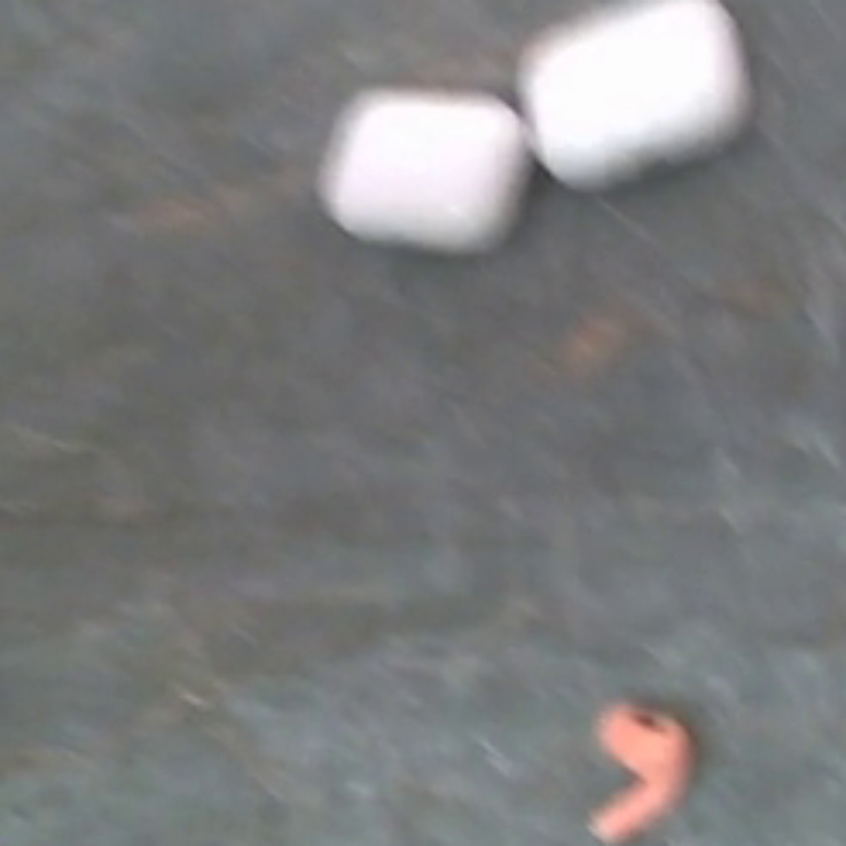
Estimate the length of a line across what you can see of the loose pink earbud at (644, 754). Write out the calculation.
Real span ~ 2.7 cm
Edge pixels: (640, 829), (648, 709)
Apparent span = sqrt((648 - 640)**2 + (829 - 709)**2) = 120 px
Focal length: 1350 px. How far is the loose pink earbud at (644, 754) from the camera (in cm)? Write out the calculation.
Distance = focal length * real span / apparent span = 1350 * 2.7 / 120 = 30.4 cm
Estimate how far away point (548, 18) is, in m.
0.402
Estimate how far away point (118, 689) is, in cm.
39.3
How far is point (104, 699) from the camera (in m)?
0.395
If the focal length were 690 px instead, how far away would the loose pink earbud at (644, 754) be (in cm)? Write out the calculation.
Distance = focal length * real span / apparent span = 690 * 2.7 / 120 = 15.5 cm
